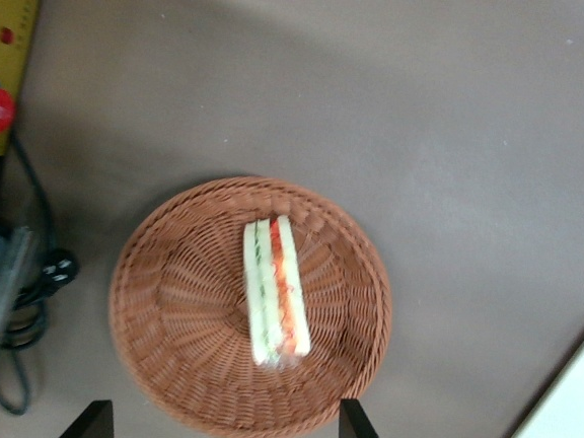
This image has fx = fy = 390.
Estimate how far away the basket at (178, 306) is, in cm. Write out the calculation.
Actual size ≈ 29.0 cm
Edges: (110, 309), (390, 309)
Size in pixels = 390 - 110 = 280 px
Depth = focal length × actual size / size in pixels = 390 × 29.0 / 280 = 40.4 cm
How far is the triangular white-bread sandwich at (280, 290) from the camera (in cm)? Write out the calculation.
Actual size ≈ 5.0 cm
Edges: (246, 296), (300, 287)
Size in pixels = √((300 - 246)² + (296 - 287)²) = 55 px
Depth = focal length × actual size / size in pixels = 390 × 5.0 / 55 = 35.5 cm
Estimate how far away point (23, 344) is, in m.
0.454
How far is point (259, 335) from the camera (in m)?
0.338
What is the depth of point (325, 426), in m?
0.493
